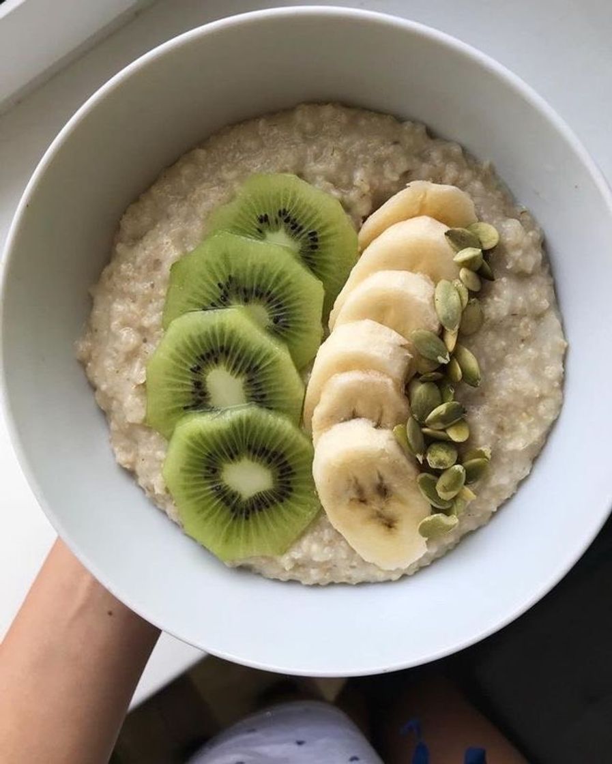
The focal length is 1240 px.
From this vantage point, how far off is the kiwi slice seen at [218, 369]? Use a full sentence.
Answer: The distance from the camera to the kiwi slice seen at [218, 369] is 36.6 cm.
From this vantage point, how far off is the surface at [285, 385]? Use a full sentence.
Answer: The distance from the camera to the surface at [285, 385] is 36.3 cm.
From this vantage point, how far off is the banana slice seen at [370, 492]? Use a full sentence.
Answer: The distance from the camera to the banana slice seen at [370, 492] is 35.1 cm.
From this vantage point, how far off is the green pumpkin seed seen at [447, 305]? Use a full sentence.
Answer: The distance from the camera to the green pumpkin seed seen at [447, 305] is 34.8 cm.
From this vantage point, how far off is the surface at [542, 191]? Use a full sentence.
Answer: The distance from the camera to the surface at [542, 191] is 35.8 cm.
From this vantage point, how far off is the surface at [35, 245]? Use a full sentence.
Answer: The distance from the camera to the surface at [35, 245] is 35.5 cm.
